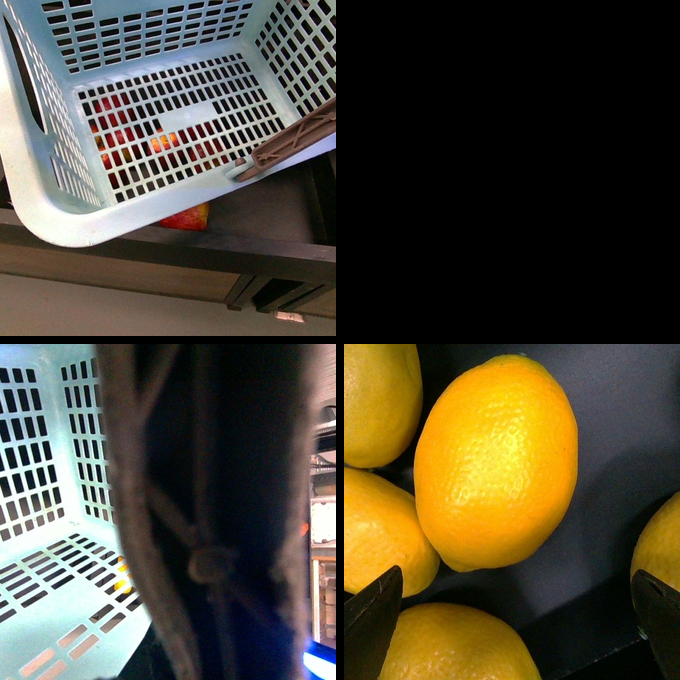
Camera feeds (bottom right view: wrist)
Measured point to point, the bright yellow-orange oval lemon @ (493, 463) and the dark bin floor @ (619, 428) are 8 cm apart.
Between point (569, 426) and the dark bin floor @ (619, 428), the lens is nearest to point (569, 426).
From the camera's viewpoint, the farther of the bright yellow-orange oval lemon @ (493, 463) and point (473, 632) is point (473, 632).
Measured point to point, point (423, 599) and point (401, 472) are 7 cm apart.
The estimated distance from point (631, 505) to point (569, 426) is 7 cm.
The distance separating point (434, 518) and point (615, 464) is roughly 10 cm.
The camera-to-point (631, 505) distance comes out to 15 cm.
